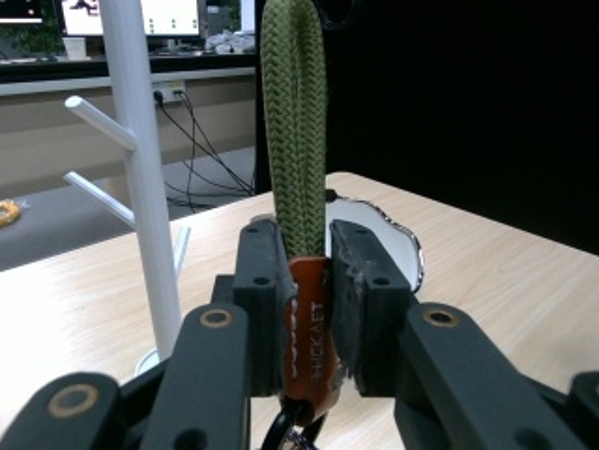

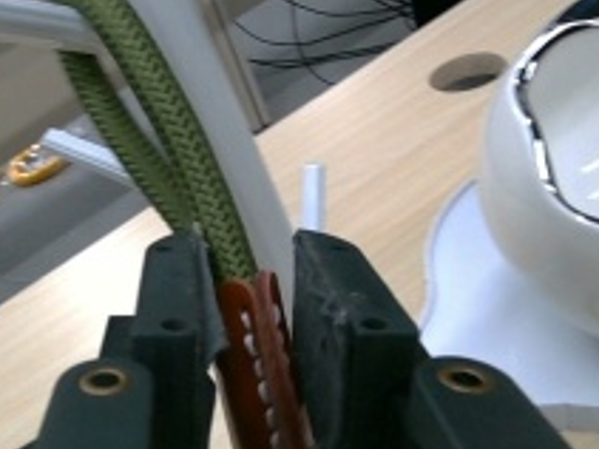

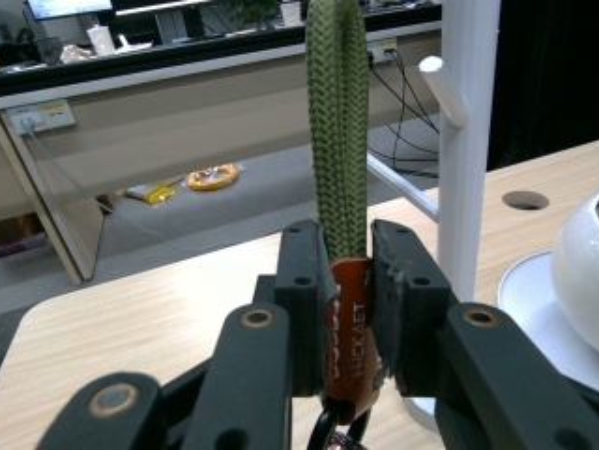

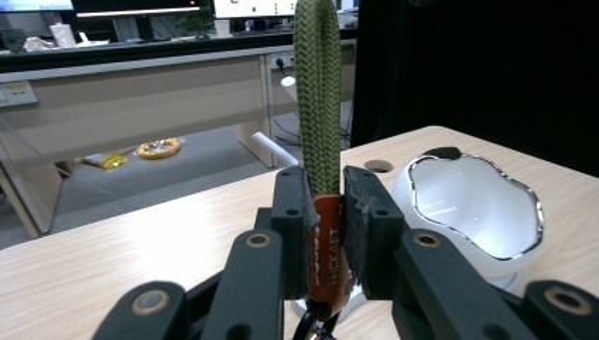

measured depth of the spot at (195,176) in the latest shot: 1.8 meters.
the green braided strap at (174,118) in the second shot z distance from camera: 0.1 meters.
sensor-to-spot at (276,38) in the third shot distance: 1.2 meters.
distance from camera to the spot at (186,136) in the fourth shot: 2.4 meters.
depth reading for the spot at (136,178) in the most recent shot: 1.8 meters.
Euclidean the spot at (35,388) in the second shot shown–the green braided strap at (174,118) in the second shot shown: 0.3 meters.
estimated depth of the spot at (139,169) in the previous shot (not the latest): 1.5 meters.
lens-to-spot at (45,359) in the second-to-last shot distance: 0.3 meters.
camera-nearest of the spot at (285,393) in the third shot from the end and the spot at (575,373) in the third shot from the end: The spot at (285,393) in the third shot from the end.
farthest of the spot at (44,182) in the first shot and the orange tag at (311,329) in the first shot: The spot at (44,182) in the first shot.
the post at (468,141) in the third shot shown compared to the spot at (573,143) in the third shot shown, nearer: The post at (468,141) in the third shot shown.
